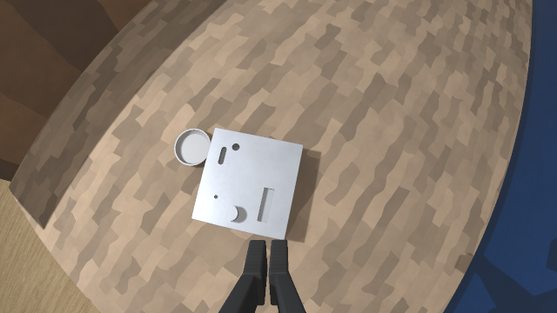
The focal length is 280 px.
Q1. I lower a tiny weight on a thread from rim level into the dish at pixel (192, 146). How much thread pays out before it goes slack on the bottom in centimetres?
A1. 1.1

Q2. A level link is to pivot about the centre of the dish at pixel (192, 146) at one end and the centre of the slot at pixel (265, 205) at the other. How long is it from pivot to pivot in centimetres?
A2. 15.7

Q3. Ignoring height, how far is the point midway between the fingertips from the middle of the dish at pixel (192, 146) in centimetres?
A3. 19.8

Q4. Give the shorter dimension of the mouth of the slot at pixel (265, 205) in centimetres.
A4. 1.6

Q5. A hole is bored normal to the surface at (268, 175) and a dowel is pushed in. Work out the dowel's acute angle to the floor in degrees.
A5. 90

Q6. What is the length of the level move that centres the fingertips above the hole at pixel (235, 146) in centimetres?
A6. 14.8

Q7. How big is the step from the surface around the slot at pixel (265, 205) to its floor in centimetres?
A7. 0.7

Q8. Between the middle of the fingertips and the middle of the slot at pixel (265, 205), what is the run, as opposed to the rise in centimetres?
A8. 4.9

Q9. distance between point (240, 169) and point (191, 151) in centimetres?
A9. 10.4

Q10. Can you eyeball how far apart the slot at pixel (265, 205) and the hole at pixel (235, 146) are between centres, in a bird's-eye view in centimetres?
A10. 10.0

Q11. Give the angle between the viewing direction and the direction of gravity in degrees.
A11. 14

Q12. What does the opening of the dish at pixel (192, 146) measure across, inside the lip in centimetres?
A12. 6.0

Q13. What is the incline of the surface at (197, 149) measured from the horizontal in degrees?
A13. 0

